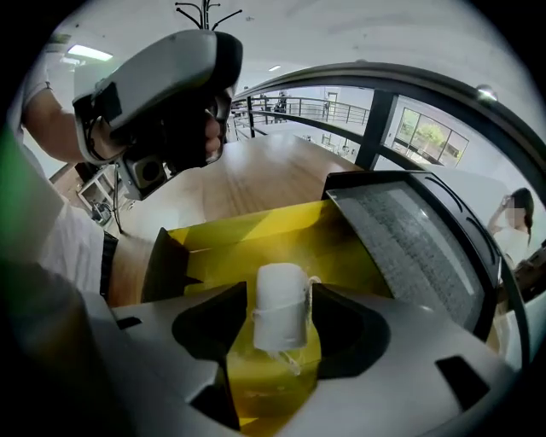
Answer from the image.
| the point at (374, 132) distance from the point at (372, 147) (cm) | 4.9 |
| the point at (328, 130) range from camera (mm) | 442 |
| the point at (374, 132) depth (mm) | 303 |
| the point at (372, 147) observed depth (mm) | 333 |
